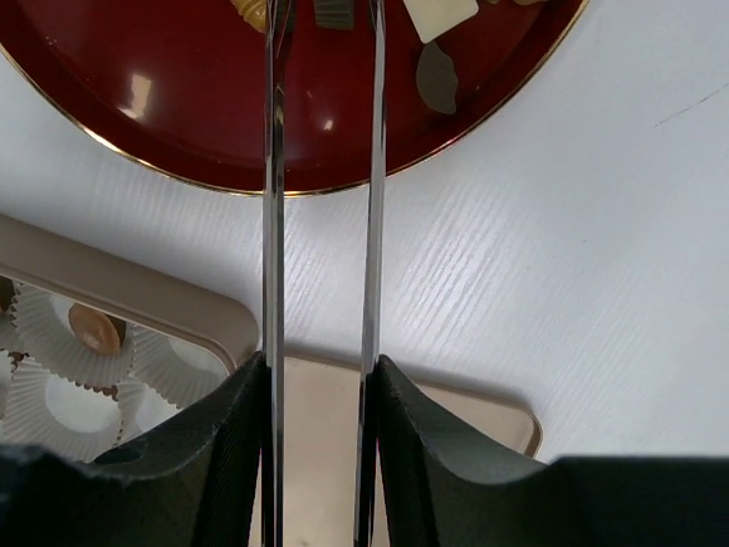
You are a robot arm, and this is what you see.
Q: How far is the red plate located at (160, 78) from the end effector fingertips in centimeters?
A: 17.8
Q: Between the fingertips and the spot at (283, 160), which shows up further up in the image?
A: the spot at (283, 160)
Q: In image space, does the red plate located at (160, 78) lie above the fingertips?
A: yes
